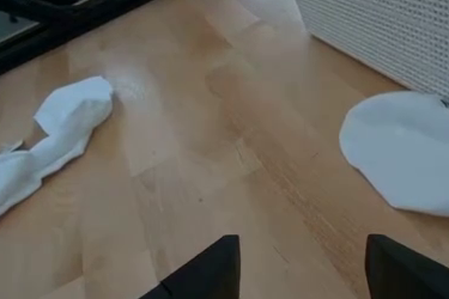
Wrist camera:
Is the plain white fabric garment near <0, 177> within a radius of 50 cm around the gripper fingertips? Return JSON.
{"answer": true}

